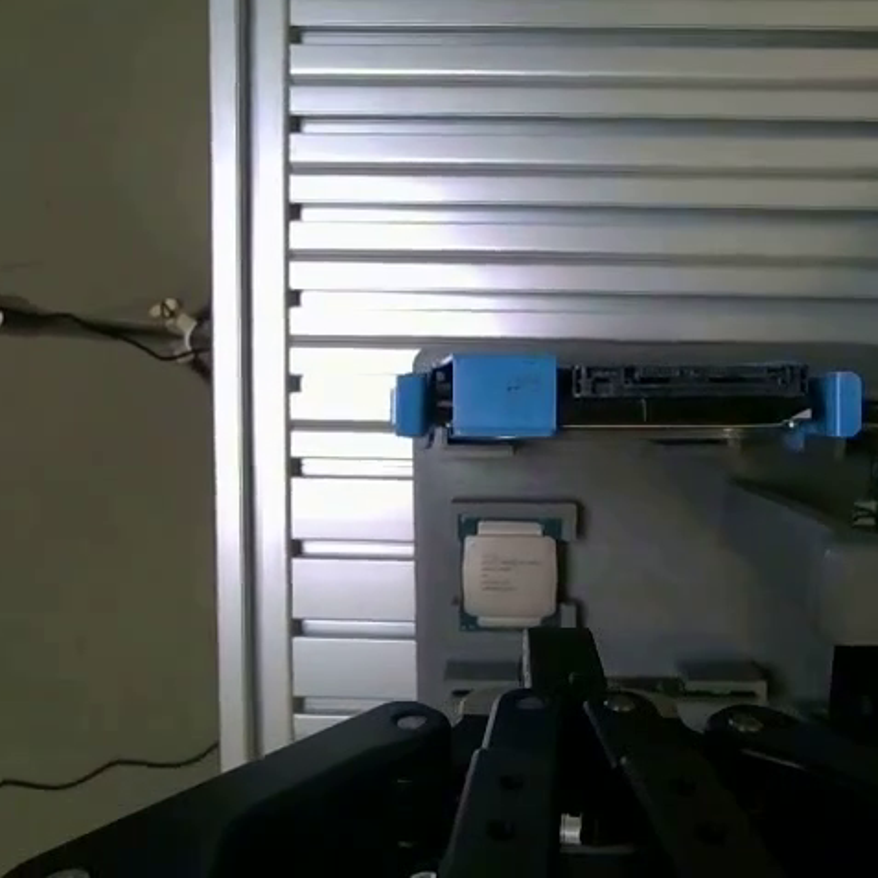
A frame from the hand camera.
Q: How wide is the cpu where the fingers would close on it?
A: approx. 4.3 centimetres
